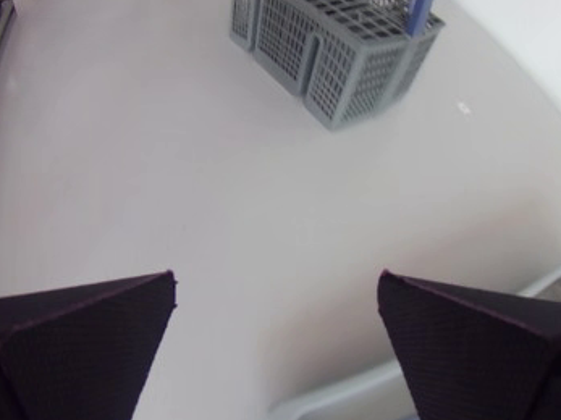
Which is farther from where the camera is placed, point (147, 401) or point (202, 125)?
point (202, 125)

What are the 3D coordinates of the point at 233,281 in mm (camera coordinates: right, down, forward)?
(-38, 58, 291)

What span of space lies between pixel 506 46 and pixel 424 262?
57.3cm

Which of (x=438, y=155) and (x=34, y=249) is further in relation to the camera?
(x=438, y=155)

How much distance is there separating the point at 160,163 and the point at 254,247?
0.123 metres

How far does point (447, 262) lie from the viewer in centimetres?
32.7

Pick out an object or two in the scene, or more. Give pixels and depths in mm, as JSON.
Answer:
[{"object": "tray", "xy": [343, 415], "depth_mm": 245}, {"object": "basket", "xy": [329, 20], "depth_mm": 292}]

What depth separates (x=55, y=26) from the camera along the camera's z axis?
43.3 cm

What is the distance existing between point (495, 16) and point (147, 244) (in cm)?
76.3

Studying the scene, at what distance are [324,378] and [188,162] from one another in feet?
0.748

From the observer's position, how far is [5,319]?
0.048m

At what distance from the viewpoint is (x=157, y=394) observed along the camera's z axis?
0.775ft

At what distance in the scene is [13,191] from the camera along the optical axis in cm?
29.6

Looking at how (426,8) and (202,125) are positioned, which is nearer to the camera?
(426,8)

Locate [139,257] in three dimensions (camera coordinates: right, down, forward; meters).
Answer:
(-0.116, 0.041, 0.288)

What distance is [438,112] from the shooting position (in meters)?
0.439

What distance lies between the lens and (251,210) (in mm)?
326

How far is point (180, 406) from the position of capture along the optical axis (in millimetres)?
235
